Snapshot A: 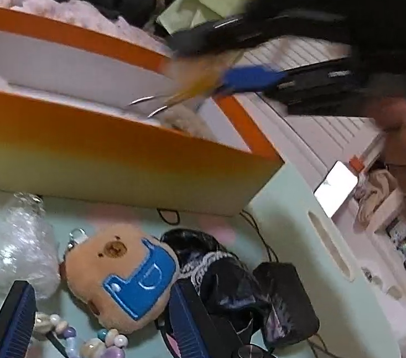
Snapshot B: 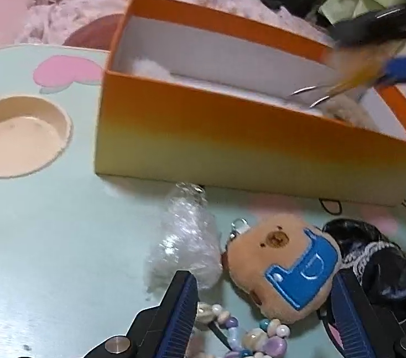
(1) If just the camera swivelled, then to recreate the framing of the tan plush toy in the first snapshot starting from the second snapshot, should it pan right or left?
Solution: right
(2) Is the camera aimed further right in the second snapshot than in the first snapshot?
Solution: no
